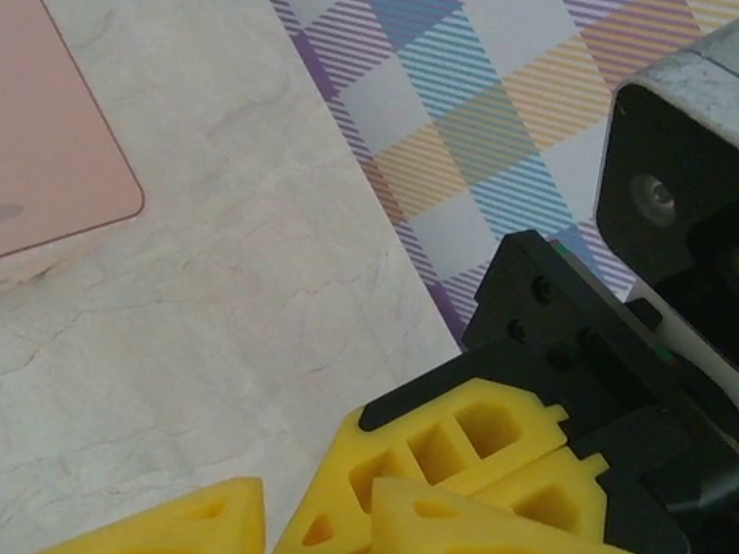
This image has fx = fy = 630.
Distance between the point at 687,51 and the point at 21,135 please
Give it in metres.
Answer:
0.29 metres
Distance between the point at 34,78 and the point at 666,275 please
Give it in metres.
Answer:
0.32 metres
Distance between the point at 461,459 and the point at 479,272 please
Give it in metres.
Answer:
0.66 metres
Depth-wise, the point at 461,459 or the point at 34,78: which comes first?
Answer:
the point at 461,459
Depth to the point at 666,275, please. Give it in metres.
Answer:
0.11 metres
